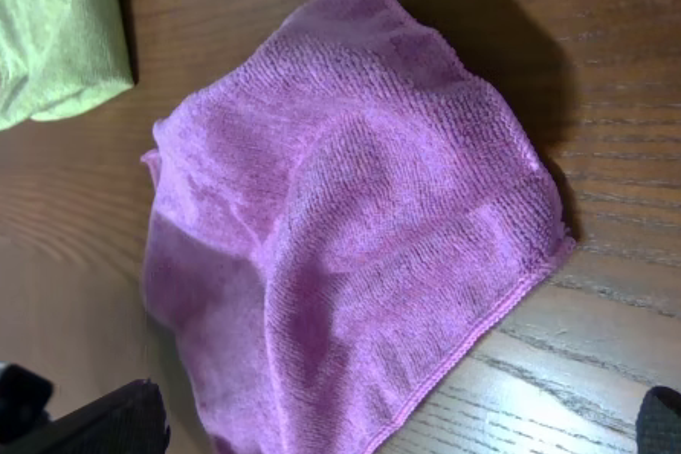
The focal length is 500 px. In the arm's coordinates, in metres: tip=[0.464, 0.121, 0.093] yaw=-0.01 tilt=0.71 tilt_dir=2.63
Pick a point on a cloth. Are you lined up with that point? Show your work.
Cloth: pixel (359, 234)
Spot straight below the gripper: (570, 317)
Offset right in the picture: about -0.079 m
Offset up in the picture: about 0.025 m
Picture right, in the arm's axes = (cos(yaw), sin(yaw)) = (cos(-0.01), sin(-0.01)) = (1.000, -0.010)
Picture up, in the arm's axes = (-sin(yaw), cos(yaw)) = (0.010, 1.000)
Move = offset right * picture right + offset up * picture up = -0.079 * (1.000, -0.010) + 0.025 * (0.010, 1.000) = (-0.079, 0.026) m
Target = tip + move = (0.464, 0.121) + (-0.079, 0.026) = (0.385, 0.147) m
Length of the move = sqrt((-0.079)^2 + 0.026^2) = 0.083 m
Lined up (within 0.02 m)? 0.083 >= 0.02, so no
